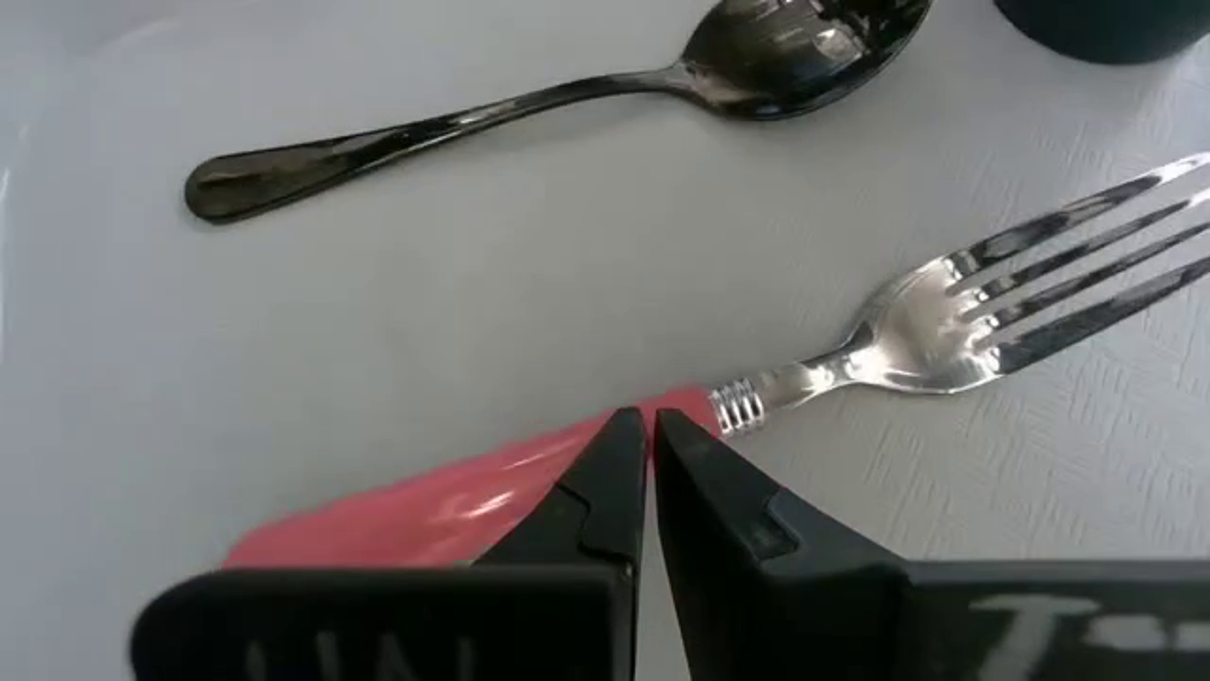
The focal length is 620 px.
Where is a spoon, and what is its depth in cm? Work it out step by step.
Position in the image: (779, 55)
Edges: (203, 162), (915, 29)
Size in pixels = √((915 - 203)² + (162 - 29)²) = 724 px
True size ≈ 18.2 cm
Distance = focal length · true size / size in pixels = 620 · 18.2 / 724 = 15.6 cm
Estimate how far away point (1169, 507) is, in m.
0.12
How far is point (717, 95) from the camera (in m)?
0.16
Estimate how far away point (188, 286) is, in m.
0.15
